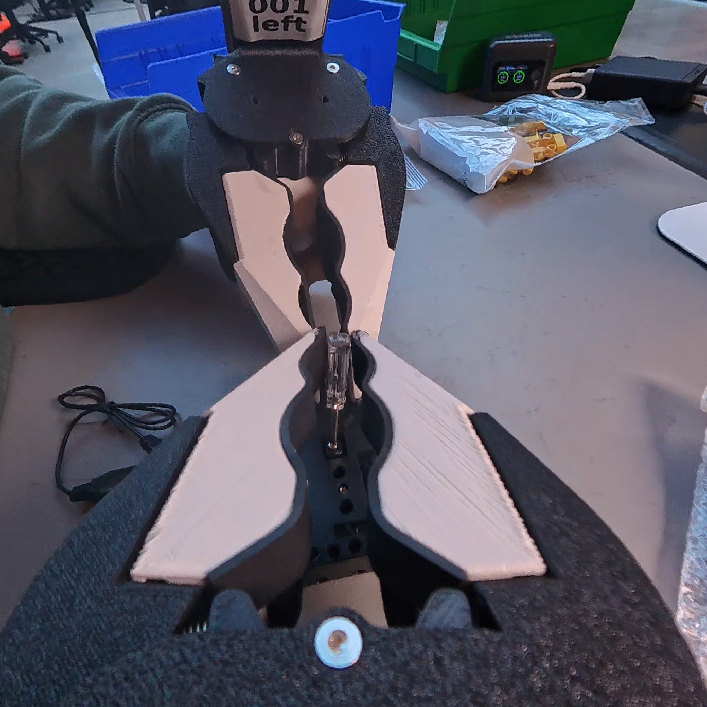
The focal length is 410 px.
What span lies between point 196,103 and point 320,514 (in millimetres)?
397

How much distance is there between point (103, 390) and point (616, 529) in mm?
280

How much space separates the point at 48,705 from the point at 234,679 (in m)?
0.023

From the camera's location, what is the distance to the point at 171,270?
1.097ft

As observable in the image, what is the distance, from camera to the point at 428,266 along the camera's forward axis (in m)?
0.316

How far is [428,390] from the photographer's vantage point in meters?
0.103

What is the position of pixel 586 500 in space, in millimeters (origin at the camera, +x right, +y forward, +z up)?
(105, 186, -67)

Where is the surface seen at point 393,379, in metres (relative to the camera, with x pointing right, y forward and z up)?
(0.010, 0.109, -0.007)

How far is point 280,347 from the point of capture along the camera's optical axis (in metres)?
0.164

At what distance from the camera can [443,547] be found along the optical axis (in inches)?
2.60

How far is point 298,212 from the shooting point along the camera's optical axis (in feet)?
0.673

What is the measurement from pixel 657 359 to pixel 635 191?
0.673ft

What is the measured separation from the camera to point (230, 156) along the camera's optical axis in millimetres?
179

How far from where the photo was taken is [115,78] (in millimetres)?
512

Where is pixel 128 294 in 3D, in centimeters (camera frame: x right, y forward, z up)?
(-17.2, 31.5, 4.4)

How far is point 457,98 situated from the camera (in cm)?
55.8

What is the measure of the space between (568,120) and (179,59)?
35.2cm
